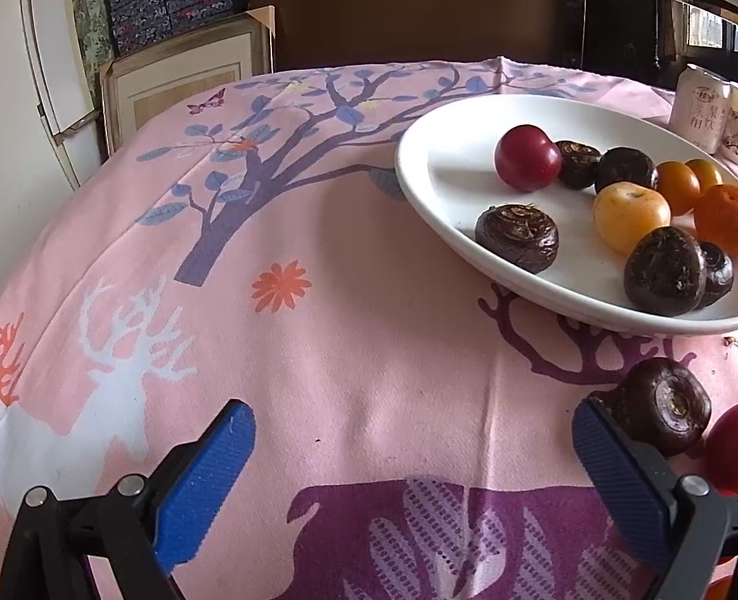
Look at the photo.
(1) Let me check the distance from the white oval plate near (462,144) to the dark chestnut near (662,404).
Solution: 210 mm.
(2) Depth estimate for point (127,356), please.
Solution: 172 mm.
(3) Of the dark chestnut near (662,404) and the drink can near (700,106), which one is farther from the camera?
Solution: The drink can.
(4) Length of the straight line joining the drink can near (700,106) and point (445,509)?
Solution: 420 mm.
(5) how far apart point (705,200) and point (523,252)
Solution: 136 mm.
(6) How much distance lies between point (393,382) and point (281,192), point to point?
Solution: 166 mm.
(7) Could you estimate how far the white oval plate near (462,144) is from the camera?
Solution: 251 mm.
